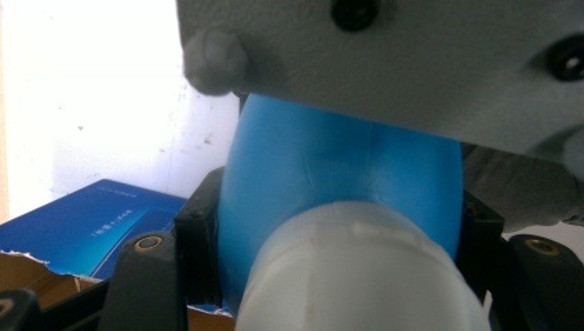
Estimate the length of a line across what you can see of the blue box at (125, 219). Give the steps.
Real span ≈ 15.2 cm
Endpoints: (36, 259), (176, 197)
Span in the image = sqrt((176 - 36)^2 + (259 - 197)^2) = 153 px
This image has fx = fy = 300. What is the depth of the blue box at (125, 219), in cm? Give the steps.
Depth = focal length * real span / span in the image = 300 * 15.2 / 153 = 29.8 cm
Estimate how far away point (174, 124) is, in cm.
35.1
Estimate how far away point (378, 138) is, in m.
0.068
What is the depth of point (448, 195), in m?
0.074
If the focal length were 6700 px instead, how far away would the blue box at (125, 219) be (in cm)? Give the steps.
Depth = focal length * real span / span in the image = 6700 * 15.2 / 153 = 665.6 cm
